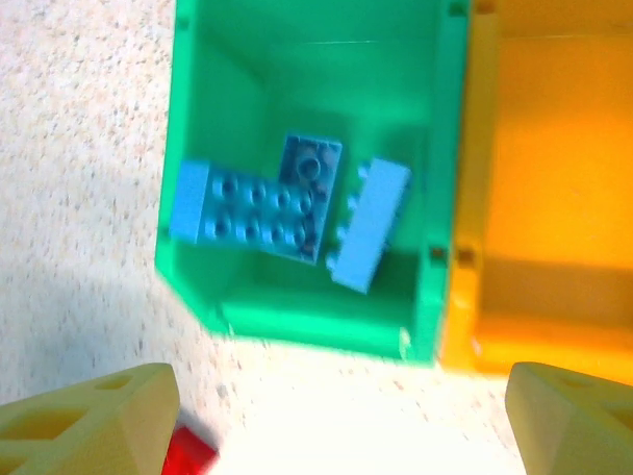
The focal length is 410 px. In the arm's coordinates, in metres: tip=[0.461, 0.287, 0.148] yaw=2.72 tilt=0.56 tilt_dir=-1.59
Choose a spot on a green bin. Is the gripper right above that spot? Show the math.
Green bin: pixel (313, 40)
Going straight down, the gripper lands at: (390, 317)
Error right in the picture ≈ -0.045 m
Error up in the picture ≈ 0.153 m
Picture right, in the arm's axes = (cos(yaw), sin(yaw)) = (cos(2.72), sin(2.72)) = (-0.912, 0.409)
Picture up, in the arm's axes = (-sin(yaw), cos(yaw)) = (-0.409, -0.912)
Move = error right * picture right + error up * picture up = -0.045 * (-0.912, 0.409) + 0.153 * (-0.409, -0.912) = (-0.022, -0.158) m
Goal = tip + move = (0.461, 0.287) + (-0.022, -0.158) = (0.439, 0.129) m
Distance to move = sqrt((-0.022)^2 + (-0.158)^2) = 0.160 m
Lined up (within 0.02 m)? 0.160 >= 0.02, so no
